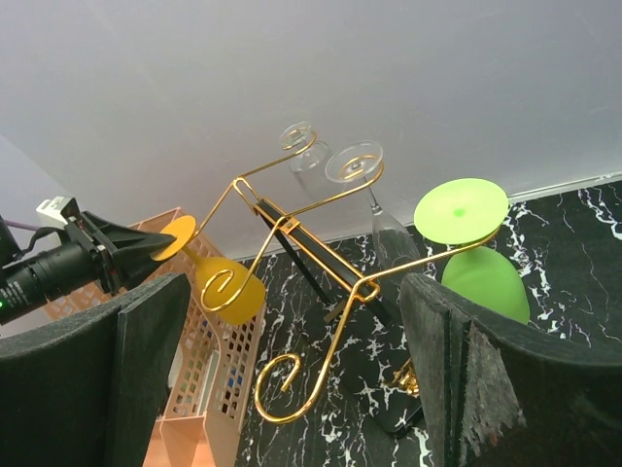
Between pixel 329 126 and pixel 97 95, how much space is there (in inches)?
17.07

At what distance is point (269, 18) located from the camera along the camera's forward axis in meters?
0.559

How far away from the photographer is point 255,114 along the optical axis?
673mm

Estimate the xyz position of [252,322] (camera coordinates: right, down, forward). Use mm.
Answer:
(-112, 160, 717)

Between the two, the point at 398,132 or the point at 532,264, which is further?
the point at 398,132

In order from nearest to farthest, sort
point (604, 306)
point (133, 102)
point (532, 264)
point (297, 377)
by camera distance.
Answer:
point (604, 306), point (532, 264), point (297, 377), point (133, 102)

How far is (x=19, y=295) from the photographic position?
403 mm

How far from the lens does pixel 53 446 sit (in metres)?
0.073

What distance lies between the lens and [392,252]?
505 mm

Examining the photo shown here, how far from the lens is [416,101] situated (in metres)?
0.608

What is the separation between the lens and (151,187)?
83.9 cm

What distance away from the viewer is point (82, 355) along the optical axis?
0.079 meters

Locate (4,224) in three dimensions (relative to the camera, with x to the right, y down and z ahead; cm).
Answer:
(-32.5, -1.4, 39.9)

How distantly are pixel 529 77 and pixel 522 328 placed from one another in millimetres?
593

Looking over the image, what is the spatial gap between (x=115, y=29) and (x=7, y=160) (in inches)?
15.97

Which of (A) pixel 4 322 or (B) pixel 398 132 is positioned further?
(B) pixel 398 132

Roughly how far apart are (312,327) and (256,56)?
0.452 meters
